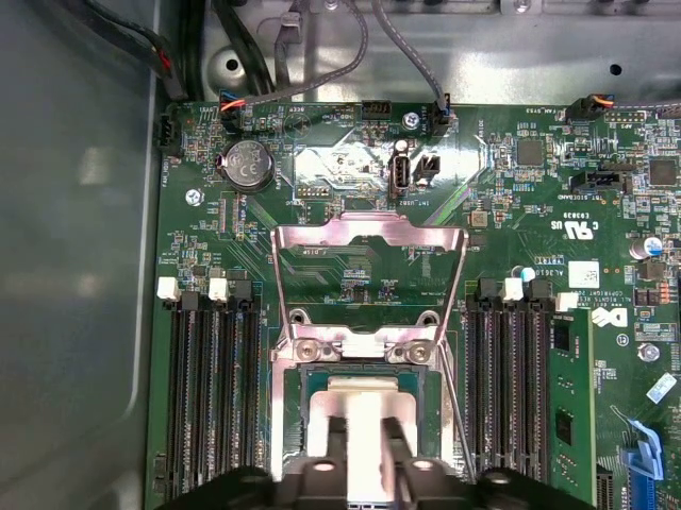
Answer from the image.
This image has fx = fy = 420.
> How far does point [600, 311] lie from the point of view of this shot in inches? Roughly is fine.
7 in.
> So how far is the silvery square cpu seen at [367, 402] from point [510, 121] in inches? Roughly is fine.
5 in.
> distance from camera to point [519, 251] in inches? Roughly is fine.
7 in.
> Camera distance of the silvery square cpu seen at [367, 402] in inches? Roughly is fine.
7 in.
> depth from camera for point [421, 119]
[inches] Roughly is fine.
7 in.
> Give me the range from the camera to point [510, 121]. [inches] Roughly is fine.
7 in.
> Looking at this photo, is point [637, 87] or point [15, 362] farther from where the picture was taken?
Point [637, 87].
